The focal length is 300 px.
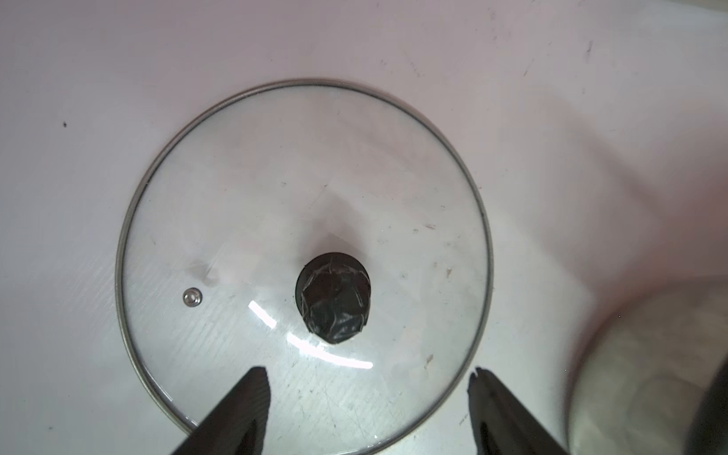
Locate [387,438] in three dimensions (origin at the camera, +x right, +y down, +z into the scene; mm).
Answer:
(18, 148, 226)

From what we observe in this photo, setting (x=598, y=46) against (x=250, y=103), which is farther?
(x=598, y=46)

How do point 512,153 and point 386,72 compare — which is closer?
point 386,72

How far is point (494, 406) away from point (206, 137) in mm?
199

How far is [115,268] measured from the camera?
0.184 metres

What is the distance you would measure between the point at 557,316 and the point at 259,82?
27.8 centimetres

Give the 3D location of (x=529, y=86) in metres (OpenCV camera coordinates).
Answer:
(0.129, -0.102, 0.224)

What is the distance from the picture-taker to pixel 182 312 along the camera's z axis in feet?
0.636

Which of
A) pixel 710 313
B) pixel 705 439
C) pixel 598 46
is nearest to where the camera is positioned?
pixel 705 439

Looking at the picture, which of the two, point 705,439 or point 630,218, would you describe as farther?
point 630,218

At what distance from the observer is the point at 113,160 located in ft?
0.596

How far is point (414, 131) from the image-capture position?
210 millimetres

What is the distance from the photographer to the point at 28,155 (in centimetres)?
17.5

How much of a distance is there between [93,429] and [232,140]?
0.624 feet

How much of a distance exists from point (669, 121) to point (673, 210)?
2.85 inches

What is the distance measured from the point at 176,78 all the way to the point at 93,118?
52 millimetres

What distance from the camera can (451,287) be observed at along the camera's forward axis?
22.3 cm

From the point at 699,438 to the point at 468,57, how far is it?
22.6 cm

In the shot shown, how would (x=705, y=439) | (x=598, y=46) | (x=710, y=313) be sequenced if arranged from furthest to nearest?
1. (x=598, y=46)
2. (x=710, y=313)
3. (x=705, y=439)

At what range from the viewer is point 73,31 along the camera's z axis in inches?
6.83

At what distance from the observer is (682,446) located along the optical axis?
151mm

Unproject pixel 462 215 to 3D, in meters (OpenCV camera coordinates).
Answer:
(0.074, -0.008, 0.221)

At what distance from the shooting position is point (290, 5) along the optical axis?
191 mm
